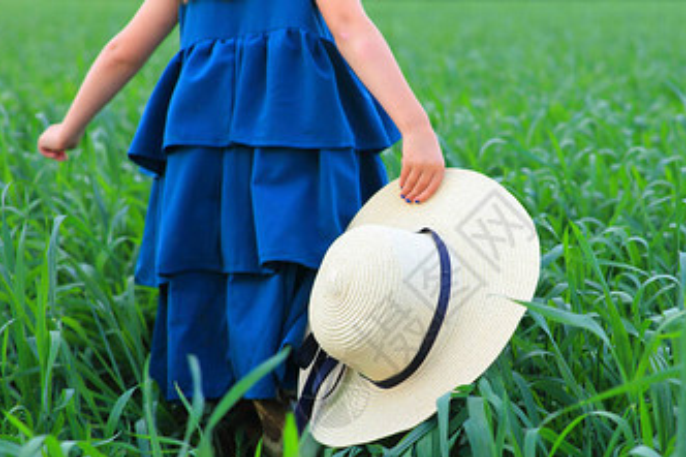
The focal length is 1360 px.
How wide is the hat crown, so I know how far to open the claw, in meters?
The hat crown: about 0.17 m.
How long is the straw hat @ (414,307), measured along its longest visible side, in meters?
I'd put the straw hat @ (414,307) at 0.36 m.
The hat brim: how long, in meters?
I'd guess 0.35 m.
